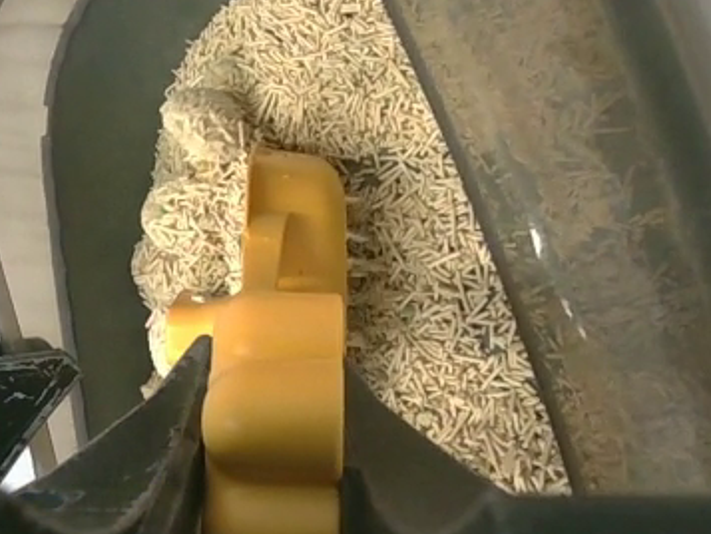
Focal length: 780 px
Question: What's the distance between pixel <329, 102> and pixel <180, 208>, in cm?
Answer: Close to 7.5 centimeters.

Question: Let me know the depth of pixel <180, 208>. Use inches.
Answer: Roughly 11.7 inches.

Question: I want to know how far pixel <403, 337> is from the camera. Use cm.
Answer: Around 24.1 centimeters.

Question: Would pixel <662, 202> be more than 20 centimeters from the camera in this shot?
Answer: no

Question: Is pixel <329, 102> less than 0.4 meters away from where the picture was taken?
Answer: yes

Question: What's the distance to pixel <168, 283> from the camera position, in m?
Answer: Depth: 0.304 meters.

